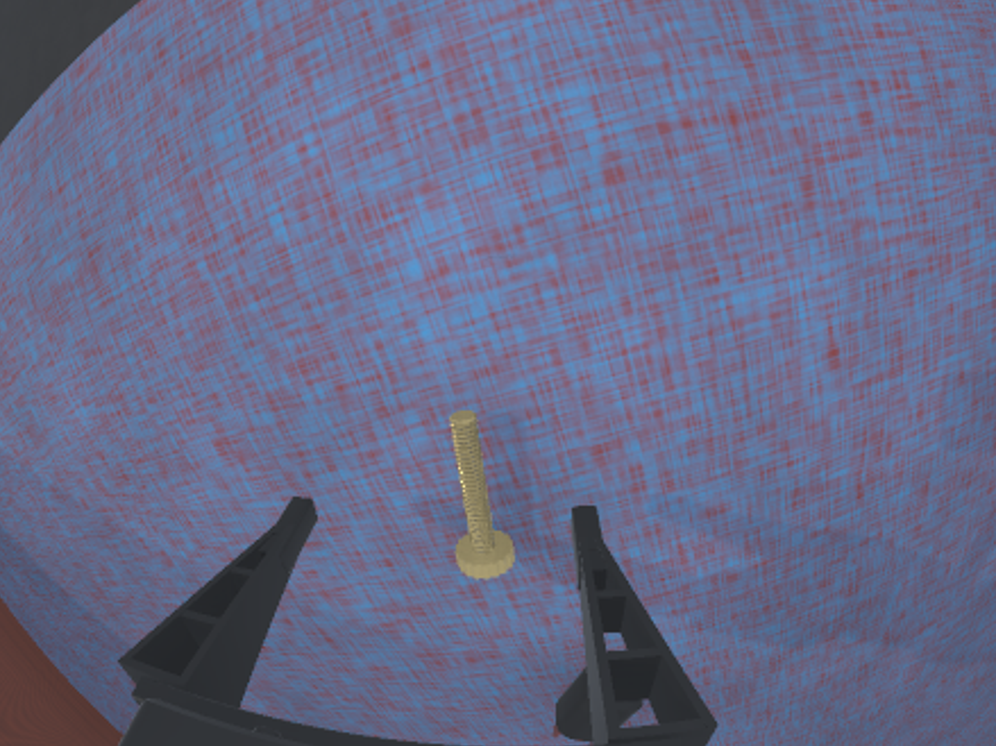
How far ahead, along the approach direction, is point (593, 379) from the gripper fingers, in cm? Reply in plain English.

Moving straight along its axis, the tool tip reaches the level of point (593, 379) after 2.3 centimeters.

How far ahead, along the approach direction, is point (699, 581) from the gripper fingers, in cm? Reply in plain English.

Moving straight along its axis, the tool tip reaches the level of point (699, 581) after 1.8 centimeters.

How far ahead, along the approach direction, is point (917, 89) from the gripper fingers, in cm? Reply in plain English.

Moving straight along its axis, the tool tip reaches the level of point (917, 89) after 2.1 centimeters.

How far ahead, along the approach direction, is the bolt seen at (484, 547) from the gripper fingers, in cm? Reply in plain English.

Moving straight along its axis, the tool tip reaches the level of the bolt seen at (484, 547) after 1.0 centimeters.

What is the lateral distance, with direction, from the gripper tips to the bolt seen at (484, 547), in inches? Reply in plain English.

Relative to the jaws, the side-to-side position of the bolt seen at (484, 547) is 0.4 inches to the right.

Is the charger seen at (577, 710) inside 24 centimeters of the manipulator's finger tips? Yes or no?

yes

